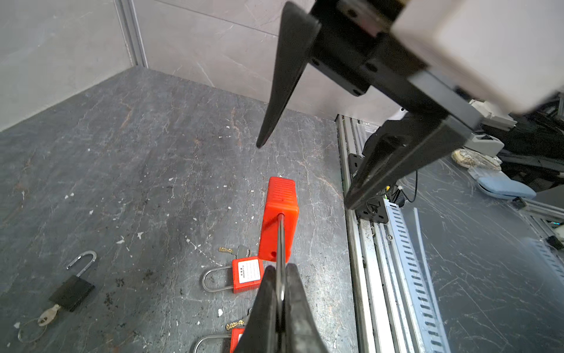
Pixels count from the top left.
As the crow flies, the black padlock @ [71, 292] to pixel [185, 91] is 0.53 metres.
As the crow flies, pixel [176, 165] to pixel [152, 96] is 0.28 metres.
The estimated depth of pixel [176, 165] from the camera is 0.42 metres.
In the real scene, pixel [198, 35] and pixel [424, 323] are separated by 0.86 metres, point to point.
